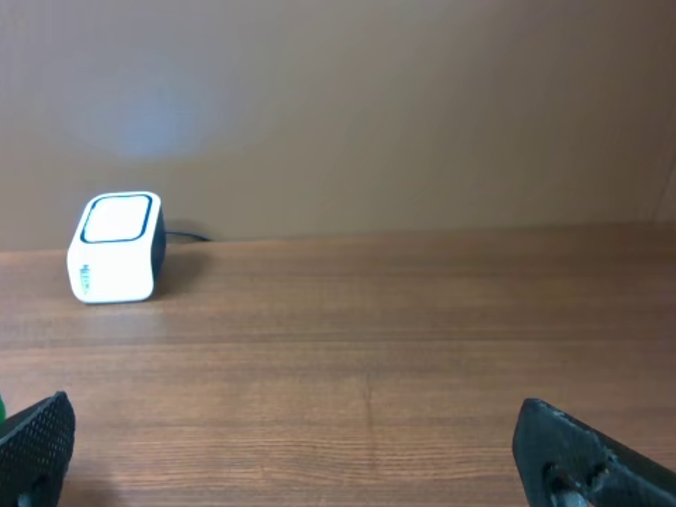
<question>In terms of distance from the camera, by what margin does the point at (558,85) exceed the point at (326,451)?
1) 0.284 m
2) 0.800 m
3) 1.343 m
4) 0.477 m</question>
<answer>1)</answer>
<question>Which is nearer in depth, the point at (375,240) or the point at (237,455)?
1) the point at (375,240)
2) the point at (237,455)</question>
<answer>2)</answer>
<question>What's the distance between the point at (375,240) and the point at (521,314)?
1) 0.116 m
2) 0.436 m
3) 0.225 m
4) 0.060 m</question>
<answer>3)</answer>
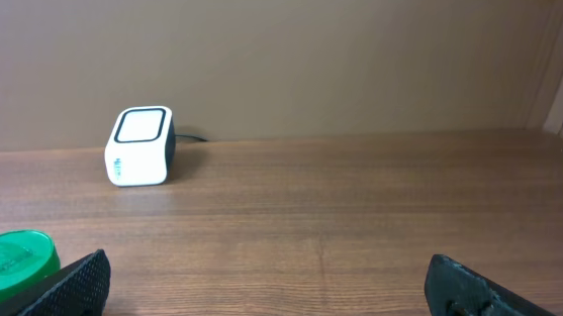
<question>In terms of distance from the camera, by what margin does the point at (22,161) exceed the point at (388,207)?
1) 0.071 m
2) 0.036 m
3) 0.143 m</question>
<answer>3)</answer>
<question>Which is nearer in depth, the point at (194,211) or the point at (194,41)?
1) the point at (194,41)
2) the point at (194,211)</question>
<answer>2)</answer>
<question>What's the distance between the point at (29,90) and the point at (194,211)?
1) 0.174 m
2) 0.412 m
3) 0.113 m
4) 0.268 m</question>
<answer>2)</answer>
